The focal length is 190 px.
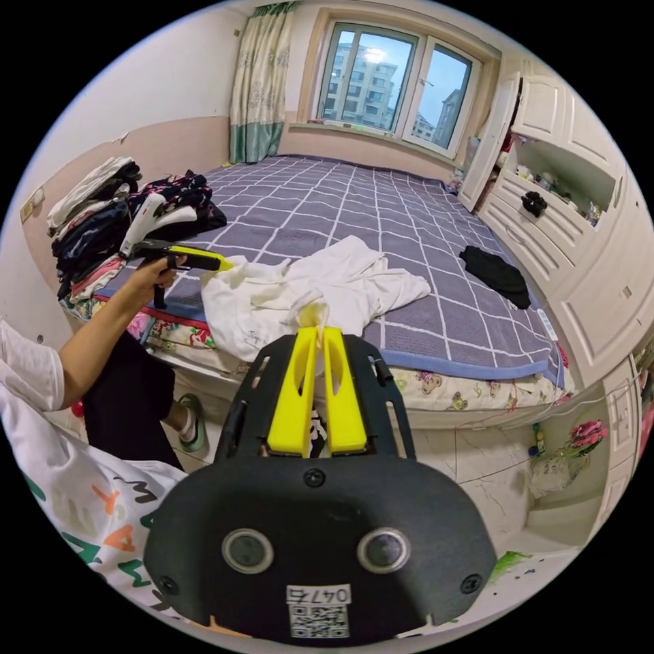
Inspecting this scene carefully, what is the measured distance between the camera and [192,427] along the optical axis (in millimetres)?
814

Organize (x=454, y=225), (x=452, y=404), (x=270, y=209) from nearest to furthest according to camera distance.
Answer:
(x=452, y=404) → (x=270, y=209) → (x=454, y=225)

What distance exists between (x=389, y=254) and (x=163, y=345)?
43.77 inches

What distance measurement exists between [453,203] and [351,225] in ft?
6.688

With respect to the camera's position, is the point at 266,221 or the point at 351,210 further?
the point at 351,210

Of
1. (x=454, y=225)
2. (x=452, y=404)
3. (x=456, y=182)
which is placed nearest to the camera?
(x=452, y=404)

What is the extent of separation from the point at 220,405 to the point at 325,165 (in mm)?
3033

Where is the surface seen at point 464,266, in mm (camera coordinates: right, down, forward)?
(890, -435, 1040)

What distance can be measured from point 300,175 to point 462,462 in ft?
10.016

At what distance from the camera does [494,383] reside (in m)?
0.611

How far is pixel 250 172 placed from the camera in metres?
1.673

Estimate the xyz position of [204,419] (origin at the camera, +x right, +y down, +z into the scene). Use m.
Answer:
(-0.810, 0.560, 1.009)

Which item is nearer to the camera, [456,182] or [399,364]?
[399,364]

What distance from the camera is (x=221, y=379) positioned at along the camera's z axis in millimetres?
549

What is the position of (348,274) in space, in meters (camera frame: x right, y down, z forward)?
(0.078, -0.245, 0.779)

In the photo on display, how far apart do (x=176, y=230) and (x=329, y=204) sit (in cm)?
103.6

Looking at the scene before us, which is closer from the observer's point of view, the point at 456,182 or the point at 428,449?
the point at 428,449

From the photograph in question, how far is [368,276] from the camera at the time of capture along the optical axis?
0.784m

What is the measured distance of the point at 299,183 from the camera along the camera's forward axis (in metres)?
1.466

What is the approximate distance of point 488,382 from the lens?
0.610 meters

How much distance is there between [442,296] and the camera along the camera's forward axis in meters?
0.826

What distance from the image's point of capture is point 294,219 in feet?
3.363

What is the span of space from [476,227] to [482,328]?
1.667 meters
